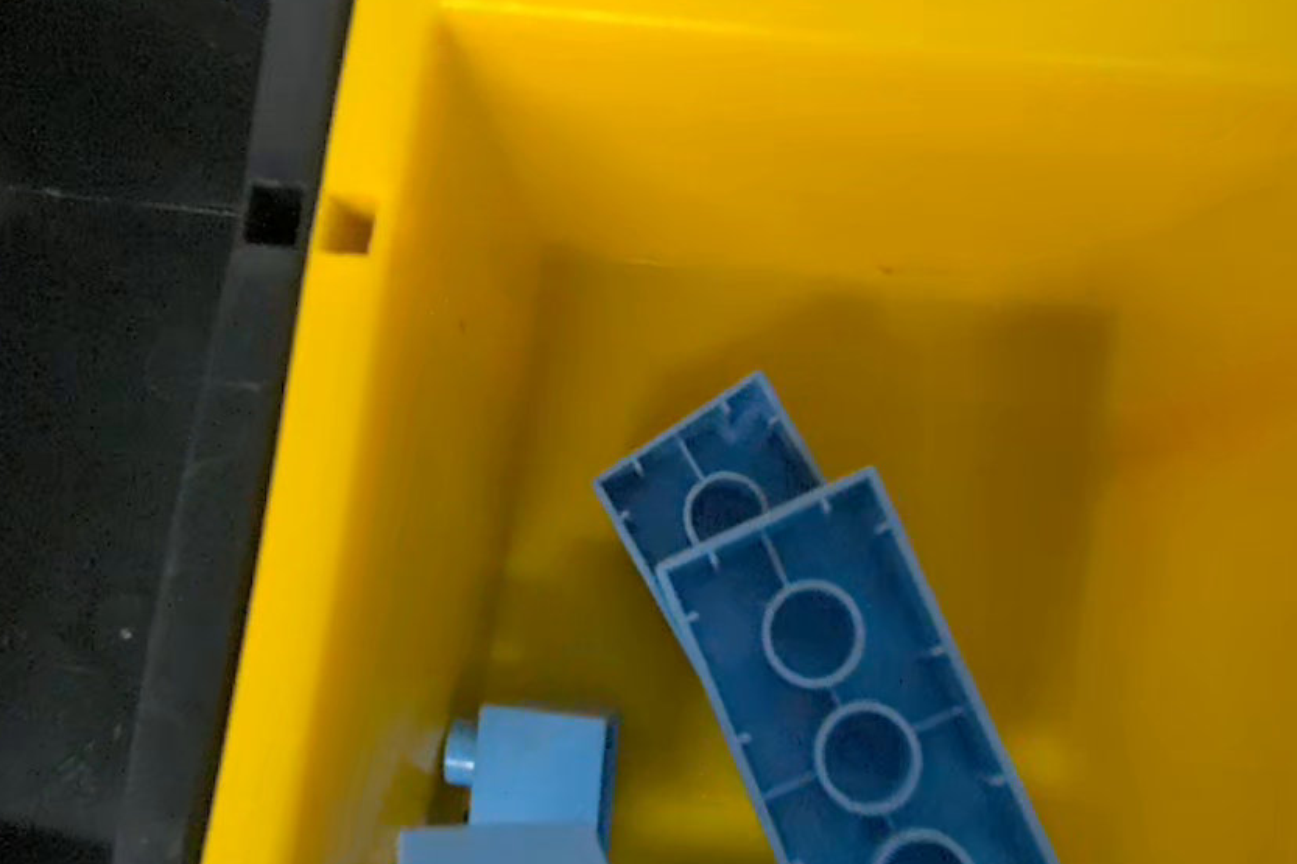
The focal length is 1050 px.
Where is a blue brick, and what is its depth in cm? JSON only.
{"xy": [723, 466], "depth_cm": 16.3}
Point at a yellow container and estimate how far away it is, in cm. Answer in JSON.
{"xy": [1034, 259], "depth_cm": 16.3}
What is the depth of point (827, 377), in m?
0.186
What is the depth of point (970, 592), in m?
0.178
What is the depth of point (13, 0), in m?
0.138
